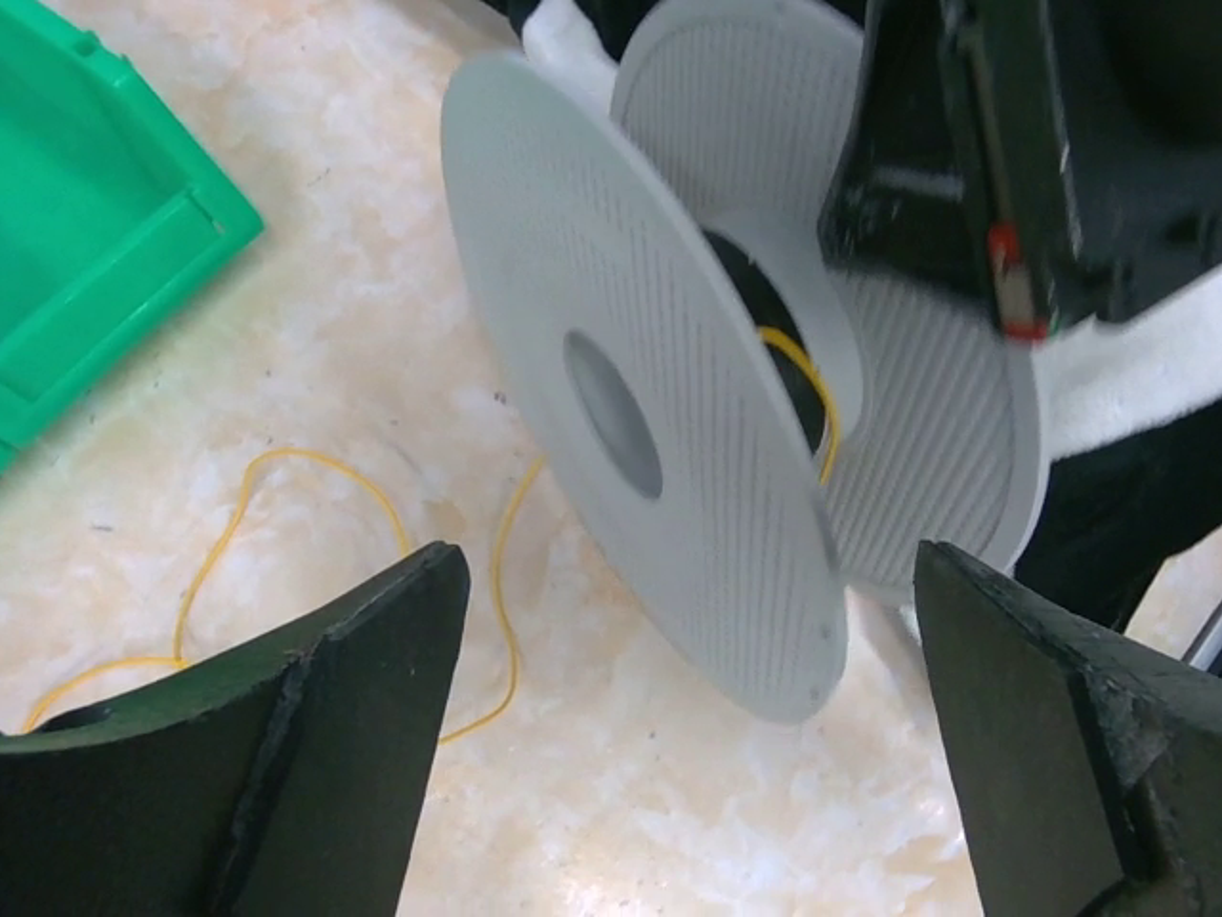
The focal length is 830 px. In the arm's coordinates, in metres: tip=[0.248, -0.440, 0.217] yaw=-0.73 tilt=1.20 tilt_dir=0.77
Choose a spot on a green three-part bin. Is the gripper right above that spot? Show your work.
Green three-part bin: at (60, 214)
Where the gripper would land: (593, 660)
Offset right in the picture ≈ -0.228 m
Offset up in the picture ≈ 0.171 m
Picture right, in the arm's axes = (cos(yaw), sin(yaw)) = (cos(-0.73), sin(-0.73)) = (0.745, -0.667)
Picture up, in the arm's axes = (-sin(yaw), cos(yaw)) = (0.667, 0.745)
Move = offset right × picture right + offset up × picture up = -0.228 × (0.745, -0.667) + 0.171 × (0.667, 0.745) = (-0.056, 0.279) m
Target = tip + move = (0.248, -0.440) + (-0.056, 0.279) = (0.192, -0.161) m
Length of the move = √((-0.056)² + 0.279²) = 0.285 m
Lined up (within 0.02 m)? 0.285 ≥ 0.02, so no
